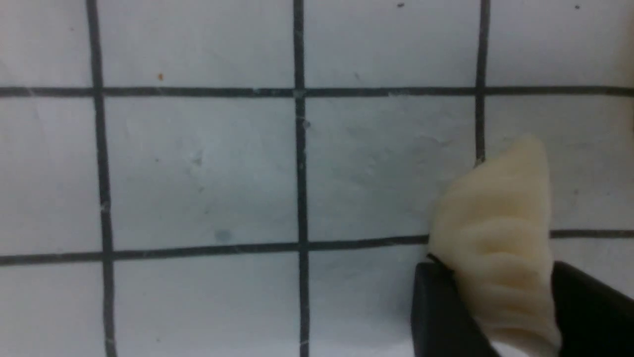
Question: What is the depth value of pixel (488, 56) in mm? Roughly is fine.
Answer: 123 millimeters

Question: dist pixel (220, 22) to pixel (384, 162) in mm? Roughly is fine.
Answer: 55 millimeters

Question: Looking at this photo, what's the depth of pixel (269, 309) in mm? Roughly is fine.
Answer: 121 millimeters

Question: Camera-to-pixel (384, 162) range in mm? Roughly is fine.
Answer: 119 millimeters

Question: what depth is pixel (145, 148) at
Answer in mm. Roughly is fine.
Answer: 114 millimeters

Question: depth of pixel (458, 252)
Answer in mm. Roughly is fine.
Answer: 109 millimeters

